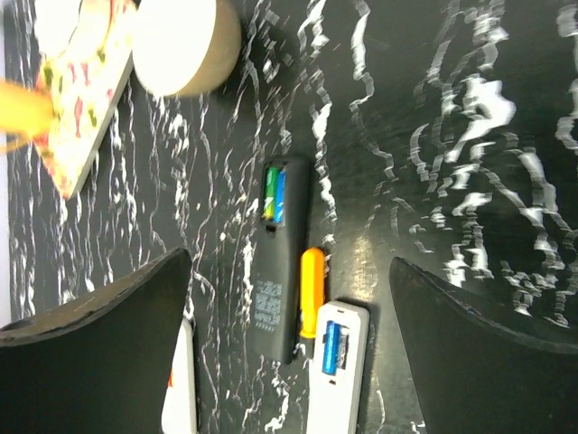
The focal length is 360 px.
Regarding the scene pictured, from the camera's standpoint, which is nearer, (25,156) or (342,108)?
(342,108)

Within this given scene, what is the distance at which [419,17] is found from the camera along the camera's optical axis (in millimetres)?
255

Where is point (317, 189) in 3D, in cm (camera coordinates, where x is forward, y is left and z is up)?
(30.5, -2.1, 2.7)

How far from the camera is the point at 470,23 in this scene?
0.775 feet

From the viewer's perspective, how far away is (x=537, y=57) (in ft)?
0.709

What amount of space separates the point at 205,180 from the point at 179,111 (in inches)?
3.61

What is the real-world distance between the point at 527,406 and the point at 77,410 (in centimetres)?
9.2

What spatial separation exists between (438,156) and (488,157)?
0.103 feet

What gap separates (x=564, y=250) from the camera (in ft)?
0.691

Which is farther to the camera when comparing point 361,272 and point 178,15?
point 178,15

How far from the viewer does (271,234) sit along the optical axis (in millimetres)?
310

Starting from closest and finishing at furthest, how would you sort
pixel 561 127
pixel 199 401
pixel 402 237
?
pixel 561 127, pixel 402 237, pixel 199 401

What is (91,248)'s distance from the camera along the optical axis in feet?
1.708

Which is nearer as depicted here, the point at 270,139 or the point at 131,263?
the point at 270,139

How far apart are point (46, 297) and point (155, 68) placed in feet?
1.602

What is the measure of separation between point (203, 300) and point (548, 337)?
0.357 meters

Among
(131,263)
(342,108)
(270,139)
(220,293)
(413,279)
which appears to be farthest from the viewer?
(131,263)

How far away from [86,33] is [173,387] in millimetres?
452

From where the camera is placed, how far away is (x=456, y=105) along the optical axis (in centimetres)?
24.2

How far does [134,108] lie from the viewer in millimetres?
455

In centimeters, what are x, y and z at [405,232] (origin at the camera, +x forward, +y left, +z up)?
(26.4, -8.4, -0.9)

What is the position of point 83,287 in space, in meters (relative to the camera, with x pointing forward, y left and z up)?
(0.536, 0.319, -0.101)

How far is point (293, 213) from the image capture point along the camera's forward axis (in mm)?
300
